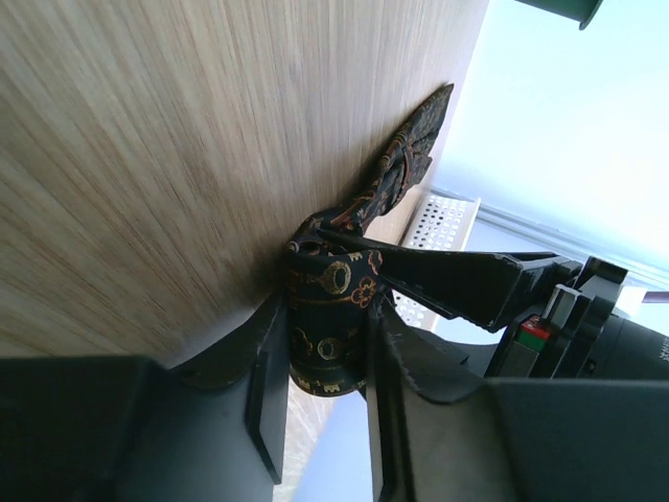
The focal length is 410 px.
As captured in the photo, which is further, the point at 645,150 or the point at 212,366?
the point at 645,150

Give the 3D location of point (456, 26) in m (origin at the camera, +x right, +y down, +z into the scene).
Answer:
(0.099, -0.184, 0.334)

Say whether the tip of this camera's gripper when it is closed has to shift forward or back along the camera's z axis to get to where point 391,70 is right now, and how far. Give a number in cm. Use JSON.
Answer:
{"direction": "forward", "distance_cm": 4.6}

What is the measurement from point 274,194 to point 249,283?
3.1 centimetres

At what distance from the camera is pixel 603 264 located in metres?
0.18

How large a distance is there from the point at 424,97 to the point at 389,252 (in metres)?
0.22

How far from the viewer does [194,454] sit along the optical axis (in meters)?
0.04

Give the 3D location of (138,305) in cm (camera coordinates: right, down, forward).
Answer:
(-4.0, 1.1, 8.3)

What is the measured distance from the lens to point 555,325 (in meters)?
0.12

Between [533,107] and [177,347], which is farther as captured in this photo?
[533,107]

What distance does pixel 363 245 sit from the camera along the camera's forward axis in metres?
0.14

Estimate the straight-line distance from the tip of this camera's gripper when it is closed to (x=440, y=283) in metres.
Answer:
0.04

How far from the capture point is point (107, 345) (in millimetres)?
78

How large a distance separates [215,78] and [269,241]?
0.06 meters

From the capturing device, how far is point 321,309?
12.5 centimetres

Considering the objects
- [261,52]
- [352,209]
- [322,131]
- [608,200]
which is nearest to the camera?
[261,52]

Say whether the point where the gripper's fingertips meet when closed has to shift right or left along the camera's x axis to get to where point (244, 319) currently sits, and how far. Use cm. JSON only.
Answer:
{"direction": "left", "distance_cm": 2.9}

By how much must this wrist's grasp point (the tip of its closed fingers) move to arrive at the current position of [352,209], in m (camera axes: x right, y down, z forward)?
(0.010, -0.035, 0.023)

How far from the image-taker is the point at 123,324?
0.264 feet

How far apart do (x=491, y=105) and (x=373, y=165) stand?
0.52 m

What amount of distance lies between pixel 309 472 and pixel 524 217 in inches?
24.96

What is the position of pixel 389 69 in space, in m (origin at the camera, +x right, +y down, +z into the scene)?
(0.025, -0.086, 0.194)

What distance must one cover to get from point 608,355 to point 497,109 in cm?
62.2

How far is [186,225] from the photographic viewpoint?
0.09 m

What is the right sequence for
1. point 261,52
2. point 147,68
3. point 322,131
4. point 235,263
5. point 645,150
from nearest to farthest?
1. point 147,68
2. point 261,52
3. point 235,263
4. point 322,131
5. point 645,150

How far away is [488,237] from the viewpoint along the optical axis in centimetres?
86.5

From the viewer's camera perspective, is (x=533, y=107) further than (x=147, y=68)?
Yes
